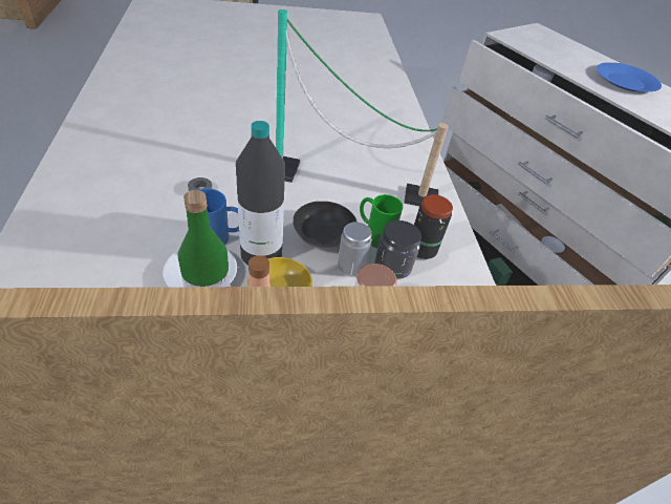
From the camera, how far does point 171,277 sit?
0.91 meters

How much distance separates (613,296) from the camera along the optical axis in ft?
0.99

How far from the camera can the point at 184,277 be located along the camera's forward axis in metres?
0.74

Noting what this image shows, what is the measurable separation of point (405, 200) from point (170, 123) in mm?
690

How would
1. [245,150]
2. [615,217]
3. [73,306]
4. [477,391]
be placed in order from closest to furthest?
[73,306] → [477,391] → [245,150] → [615,217]

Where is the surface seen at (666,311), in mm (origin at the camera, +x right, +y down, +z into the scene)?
(214, 38, 302)

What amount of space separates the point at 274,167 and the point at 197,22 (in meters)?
1.30

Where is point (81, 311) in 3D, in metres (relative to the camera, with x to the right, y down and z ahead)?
(-0.137, 0.032, 0.252)

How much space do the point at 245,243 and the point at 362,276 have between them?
25.1 centimetres

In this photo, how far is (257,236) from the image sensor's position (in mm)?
904

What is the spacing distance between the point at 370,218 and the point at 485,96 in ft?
2.69

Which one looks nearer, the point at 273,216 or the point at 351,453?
the point at 351,453

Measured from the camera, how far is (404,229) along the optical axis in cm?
95.1

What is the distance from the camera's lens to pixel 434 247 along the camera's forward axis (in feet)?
3.31

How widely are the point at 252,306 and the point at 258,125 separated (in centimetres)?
57.1

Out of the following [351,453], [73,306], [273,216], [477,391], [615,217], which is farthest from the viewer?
[615,217]

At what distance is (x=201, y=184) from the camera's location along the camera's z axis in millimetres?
1126

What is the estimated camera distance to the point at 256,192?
82.5 cm

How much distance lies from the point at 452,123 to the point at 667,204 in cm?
73.1

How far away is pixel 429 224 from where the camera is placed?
96.3cm

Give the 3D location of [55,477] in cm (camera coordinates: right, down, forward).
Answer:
(-24.5, 19.6, 40.7)

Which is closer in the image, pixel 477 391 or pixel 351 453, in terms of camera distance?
pixel 477 391
